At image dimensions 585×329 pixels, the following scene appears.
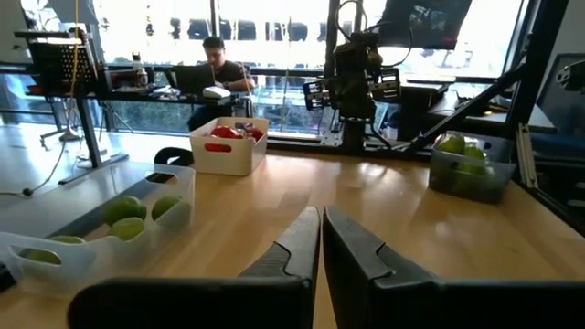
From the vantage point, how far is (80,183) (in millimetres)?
400

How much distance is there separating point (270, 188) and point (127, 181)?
0.25 metres

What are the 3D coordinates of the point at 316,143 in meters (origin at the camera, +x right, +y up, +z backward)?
(0.058, 0.063, -0.806)

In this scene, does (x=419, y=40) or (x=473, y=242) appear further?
(x=419, y=40)

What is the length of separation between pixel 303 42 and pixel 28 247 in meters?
3.51

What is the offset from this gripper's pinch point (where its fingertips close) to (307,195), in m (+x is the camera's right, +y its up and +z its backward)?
(0.013, -0.034, -0.450)

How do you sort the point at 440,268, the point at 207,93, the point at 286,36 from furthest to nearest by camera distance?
the point at 286,36
the point at 207,93
the point at 440,268

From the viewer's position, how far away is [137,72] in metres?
2.38

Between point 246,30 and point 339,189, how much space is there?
3391mm

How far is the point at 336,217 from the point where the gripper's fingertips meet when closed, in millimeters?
19

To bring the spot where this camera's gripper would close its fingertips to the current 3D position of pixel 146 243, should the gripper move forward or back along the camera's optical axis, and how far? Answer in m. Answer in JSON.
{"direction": "forward", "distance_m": 0.233}

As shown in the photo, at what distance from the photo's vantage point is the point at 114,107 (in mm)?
3881

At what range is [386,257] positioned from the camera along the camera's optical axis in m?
0.07

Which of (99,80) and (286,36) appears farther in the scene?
(286,36)

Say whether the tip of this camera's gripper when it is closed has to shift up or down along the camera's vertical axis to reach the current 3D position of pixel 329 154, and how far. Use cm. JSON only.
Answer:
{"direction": "up", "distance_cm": 5.2}

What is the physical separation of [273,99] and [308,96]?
3099 mm

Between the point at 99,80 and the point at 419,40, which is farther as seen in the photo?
the point at 99,80

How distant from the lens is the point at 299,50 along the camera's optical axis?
3462 mm

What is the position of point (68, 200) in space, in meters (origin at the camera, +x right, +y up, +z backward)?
(-0.296, -0.043, -0.382)

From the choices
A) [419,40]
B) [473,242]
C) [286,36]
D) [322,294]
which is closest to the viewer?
[322,294]

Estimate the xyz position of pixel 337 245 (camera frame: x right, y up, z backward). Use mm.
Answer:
(11, -20, -78)

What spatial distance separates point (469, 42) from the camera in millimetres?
3128

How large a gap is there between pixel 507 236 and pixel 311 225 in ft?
1.61

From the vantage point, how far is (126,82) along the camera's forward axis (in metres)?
2.52

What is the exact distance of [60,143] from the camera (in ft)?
12.32

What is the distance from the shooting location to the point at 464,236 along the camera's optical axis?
44.4 cm

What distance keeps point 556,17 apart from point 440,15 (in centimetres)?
65.4
